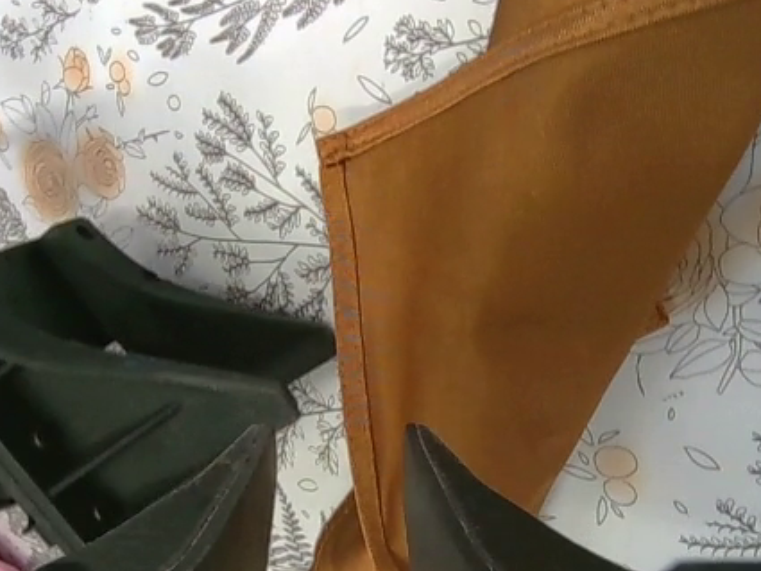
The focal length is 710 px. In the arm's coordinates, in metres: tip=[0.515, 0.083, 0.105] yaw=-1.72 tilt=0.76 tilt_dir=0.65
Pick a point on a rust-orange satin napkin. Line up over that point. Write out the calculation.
Rust-orange satin napkin: pixel (516, 212)
Where the gripper would land: (455, 360)
Offset right in the picture ≈ 0.014 m
Offset up in the picture ≈ 0.042 m
Picture right, in the arm's axes = (cos(yaw), sin(yaw)) = (cos(-1.72), sin(-1.72)) = (-0.149, -0.989)
Picture up, in the arm's axes = (-sin(yaw), cos(yaw)) = (0.989, -0.149)
Move = offset right × picture right + offset up × picture up = 0.014 × (-0.149, -0.989) + 0.042 × (0.989, -0.149) = (0.039, -0.020) m
New position = tip + move = (0.515, 0.083) + (0.039, -0.020) = (0.554, 0.063) m
Distance to move = √(0.039² + (-0.020)²) = 0.044 m
Lined up before the move (within 0.02 m)? 0.044 ≥ 0.02, so no
